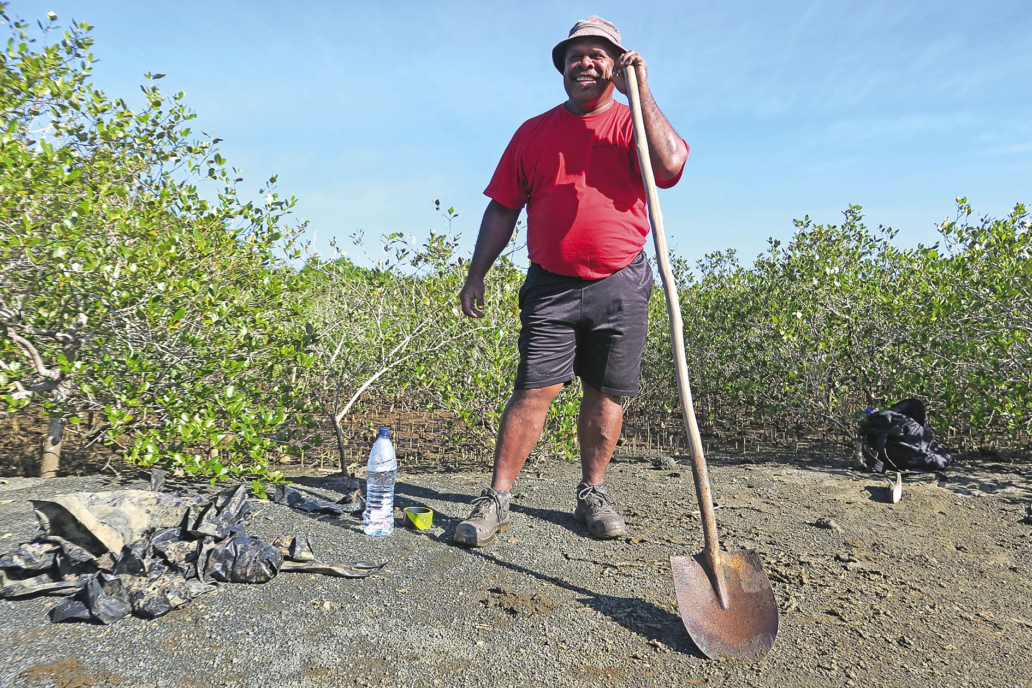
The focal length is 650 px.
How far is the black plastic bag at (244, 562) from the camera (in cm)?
246.9
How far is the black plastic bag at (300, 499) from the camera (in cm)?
339.3
